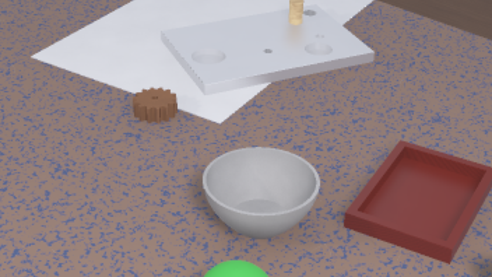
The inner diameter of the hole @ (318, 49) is 3.1 cm.
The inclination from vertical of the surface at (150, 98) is 90 degrees.
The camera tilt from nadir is 57 degrees.
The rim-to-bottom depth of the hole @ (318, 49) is 0.9 cm.
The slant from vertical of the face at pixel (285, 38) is 90 degrees.
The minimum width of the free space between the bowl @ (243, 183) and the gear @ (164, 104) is 13.3 cm.
